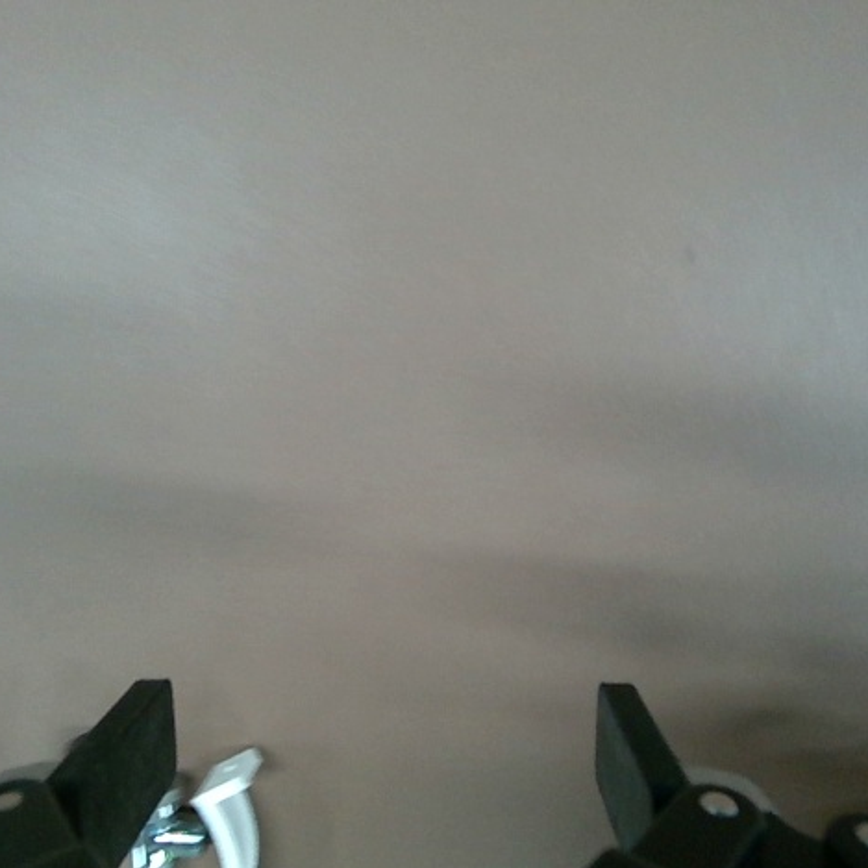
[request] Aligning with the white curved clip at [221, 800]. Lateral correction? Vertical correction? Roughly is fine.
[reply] Move the gripper 0.09 meters left and 0.11 meters down.
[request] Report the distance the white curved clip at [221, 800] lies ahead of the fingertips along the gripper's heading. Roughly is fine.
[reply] Around 0.16 meters to go.
